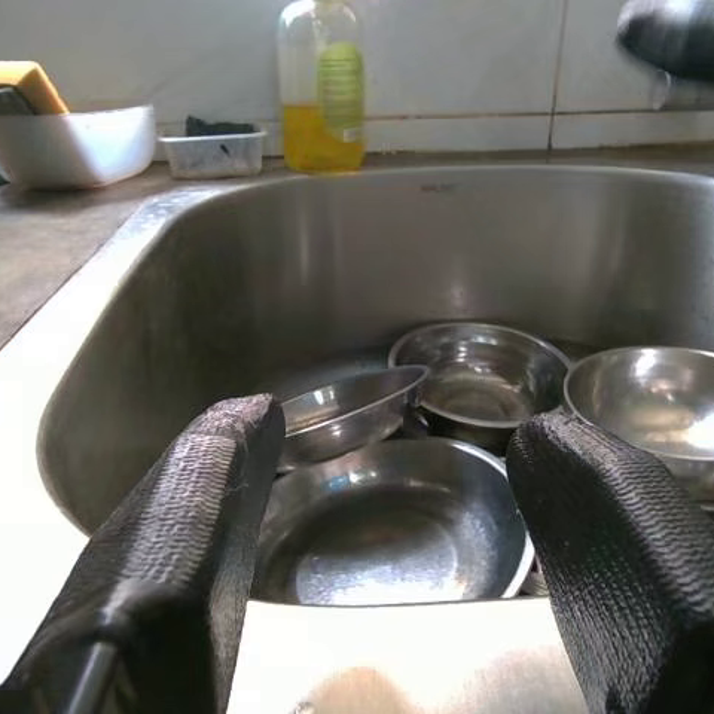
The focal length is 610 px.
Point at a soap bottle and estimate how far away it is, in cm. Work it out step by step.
Position in the image: (317, 40)
Endpoints: (280, 86), (363, 86)
Span in the image = 363 - 280 = 83 px
Physical span ≈ 6.8 cm
Depth = focal length · physical span / span in the image = 610 · 6.8 / 83 = 50.0 cm
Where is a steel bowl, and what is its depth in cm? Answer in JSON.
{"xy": [707, 412], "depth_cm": 45.1}
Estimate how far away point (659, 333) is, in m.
0.53
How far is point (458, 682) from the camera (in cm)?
9.6
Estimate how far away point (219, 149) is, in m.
0.48
